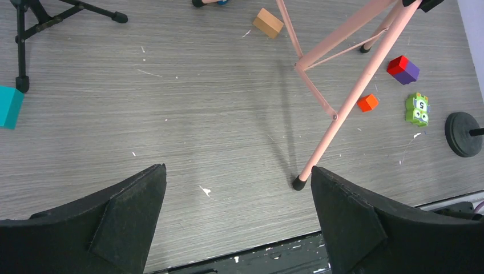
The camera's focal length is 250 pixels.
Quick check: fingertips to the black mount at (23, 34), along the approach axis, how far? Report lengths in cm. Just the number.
21.7
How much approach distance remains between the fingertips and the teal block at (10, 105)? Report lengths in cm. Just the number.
14.6
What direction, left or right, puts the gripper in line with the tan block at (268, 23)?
right
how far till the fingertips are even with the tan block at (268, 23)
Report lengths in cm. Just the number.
36.8
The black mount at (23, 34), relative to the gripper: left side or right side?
left
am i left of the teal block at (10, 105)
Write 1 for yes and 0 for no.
0
